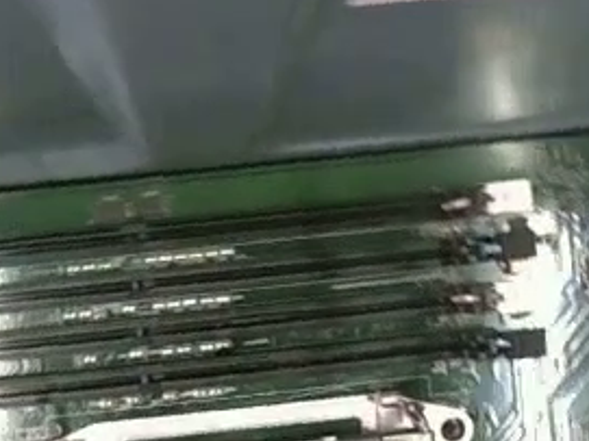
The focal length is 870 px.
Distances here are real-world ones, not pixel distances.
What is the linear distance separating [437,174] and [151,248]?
0.07 m

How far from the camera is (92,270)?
0.611ft

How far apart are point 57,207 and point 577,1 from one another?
0.398 ft

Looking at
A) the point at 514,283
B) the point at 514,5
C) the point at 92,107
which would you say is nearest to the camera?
the point at 514,5

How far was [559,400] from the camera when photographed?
0.647 ft

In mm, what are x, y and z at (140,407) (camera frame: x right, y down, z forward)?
(-34, 41, 186)

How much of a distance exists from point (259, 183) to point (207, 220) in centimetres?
1.4

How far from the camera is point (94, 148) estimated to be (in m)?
0.17

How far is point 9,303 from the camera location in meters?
0.18

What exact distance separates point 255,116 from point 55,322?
71mm

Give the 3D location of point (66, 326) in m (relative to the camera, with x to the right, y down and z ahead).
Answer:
(-0.050, 0.023, 0.184)

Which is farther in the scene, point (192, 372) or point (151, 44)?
point (192, 372)

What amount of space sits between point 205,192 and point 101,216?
2.3 cm

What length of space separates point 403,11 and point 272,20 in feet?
0.05

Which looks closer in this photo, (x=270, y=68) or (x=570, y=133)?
(x=270, y=68)

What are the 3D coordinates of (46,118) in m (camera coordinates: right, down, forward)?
(-0.040, -0.016, 0.138)

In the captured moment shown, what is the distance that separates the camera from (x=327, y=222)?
19.2 cm

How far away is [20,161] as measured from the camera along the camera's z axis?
0.17 metres

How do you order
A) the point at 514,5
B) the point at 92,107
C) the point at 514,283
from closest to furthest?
the point at 514,5 → the point at 92,107 → the point at 514,283

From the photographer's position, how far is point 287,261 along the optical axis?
0.625 ft

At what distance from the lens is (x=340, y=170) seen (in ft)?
0.64

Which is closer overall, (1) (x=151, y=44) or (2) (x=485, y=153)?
(1) (x=151, y=44)

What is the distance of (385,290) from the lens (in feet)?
0.63
